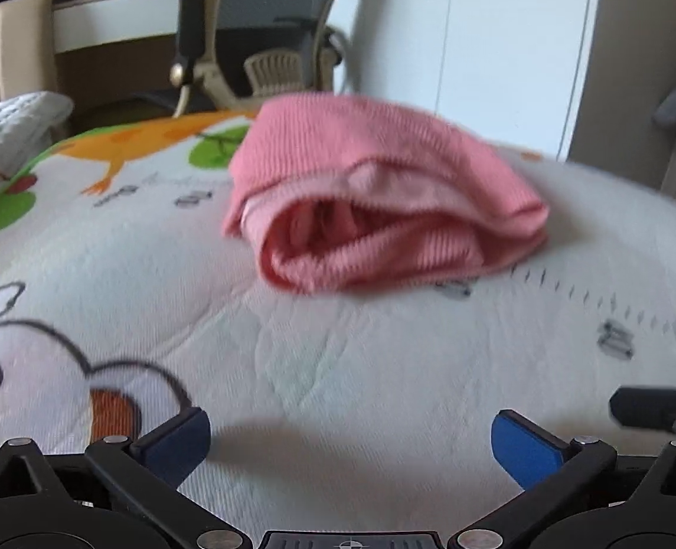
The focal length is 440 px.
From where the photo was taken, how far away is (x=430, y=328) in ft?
0.68

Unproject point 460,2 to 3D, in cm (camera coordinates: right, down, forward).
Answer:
(26.5, -61.8, 84.1)

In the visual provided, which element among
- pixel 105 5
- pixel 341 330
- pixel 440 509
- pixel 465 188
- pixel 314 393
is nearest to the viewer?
pixel 440 509

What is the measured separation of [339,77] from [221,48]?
0.52 metres

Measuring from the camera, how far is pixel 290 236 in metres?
0.21

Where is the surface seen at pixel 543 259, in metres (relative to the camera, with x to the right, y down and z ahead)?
(0.134, -0.012, 0.271)

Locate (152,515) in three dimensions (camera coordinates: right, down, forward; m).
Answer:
(-0.033, 0.041, 0.064)

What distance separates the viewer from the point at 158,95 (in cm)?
108.4

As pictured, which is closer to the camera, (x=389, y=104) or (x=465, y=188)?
(x=465, y=188)

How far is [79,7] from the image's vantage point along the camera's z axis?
1041 mm

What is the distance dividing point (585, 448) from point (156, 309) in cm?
19.4

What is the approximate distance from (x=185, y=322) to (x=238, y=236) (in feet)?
0.27

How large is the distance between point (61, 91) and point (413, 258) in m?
1.48

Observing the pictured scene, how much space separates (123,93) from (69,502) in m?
1.73

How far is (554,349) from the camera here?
199mm

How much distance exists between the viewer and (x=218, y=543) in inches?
2.31

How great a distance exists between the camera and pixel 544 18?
66.9cm

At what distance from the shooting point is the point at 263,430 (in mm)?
155

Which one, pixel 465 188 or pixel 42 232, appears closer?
pixel 465 188

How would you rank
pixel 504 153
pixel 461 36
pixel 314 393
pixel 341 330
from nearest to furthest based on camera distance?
pixel 314 393
pixel 341 330
pixel 504 153
pixel 461 36

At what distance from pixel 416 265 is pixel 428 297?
0.063 feet

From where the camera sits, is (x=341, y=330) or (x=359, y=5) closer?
(x=341, y=330)

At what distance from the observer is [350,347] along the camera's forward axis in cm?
19.5
